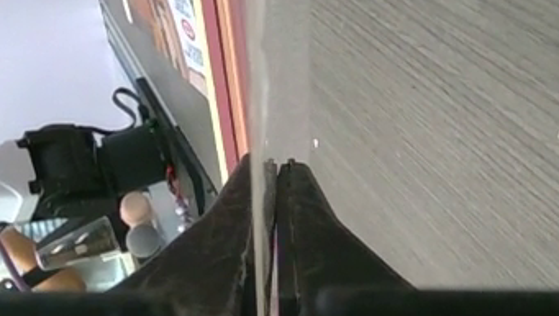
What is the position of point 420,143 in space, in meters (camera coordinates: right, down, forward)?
(0.047, -0.005, 0.236)

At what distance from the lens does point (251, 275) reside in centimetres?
8.4

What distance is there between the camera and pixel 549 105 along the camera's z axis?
0.557ft

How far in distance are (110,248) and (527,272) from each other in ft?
3.376

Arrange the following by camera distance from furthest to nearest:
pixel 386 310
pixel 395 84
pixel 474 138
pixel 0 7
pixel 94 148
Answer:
pixel 0 7 > pixel 94 148 > pixel 395 84 > pixel 474 138 > pixel 386 310

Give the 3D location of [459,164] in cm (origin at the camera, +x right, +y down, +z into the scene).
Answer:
(5.6, 0.2, 21.8)

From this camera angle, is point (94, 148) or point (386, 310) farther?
point (94, 148)

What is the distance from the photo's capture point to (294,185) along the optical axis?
12.0 centimetres

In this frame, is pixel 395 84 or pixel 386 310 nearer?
pixel 386 310

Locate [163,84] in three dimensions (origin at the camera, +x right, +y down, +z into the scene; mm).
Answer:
(-107, -69, 652)

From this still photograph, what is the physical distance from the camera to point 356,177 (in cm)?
30.0

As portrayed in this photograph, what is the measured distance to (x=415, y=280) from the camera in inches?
10.98

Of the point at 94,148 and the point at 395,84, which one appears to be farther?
the point at 94,148

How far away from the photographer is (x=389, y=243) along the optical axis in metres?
0.291

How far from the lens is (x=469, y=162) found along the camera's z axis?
213mm

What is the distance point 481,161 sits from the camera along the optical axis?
0.676 feet

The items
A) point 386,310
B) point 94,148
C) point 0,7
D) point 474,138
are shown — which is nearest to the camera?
point 386,310

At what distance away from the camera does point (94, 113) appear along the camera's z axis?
3.426 feet

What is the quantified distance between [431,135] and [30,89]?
853mm

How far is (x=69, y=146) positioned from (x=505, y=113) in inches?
22.13

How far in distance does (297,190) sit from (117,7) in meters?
0.704

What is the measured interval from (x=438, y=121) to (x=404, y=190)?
47mm

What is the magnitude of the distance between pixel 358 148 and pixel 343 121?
0.043ft
